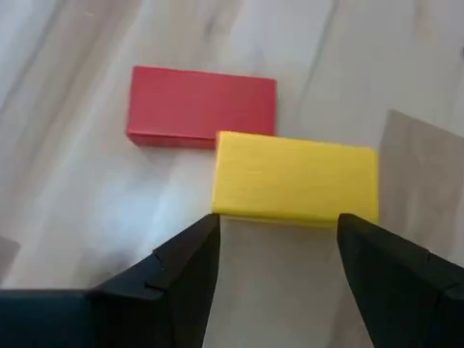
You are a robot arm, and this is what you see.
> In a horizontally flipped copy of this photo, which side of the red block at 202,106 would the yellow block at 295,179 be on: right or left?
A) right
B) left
B
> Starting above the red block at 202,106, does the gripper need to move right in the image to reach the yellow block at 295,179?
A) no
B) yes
B
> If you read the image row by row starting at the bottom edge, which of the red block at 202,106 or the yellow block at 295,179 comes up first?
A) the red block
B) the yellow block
B
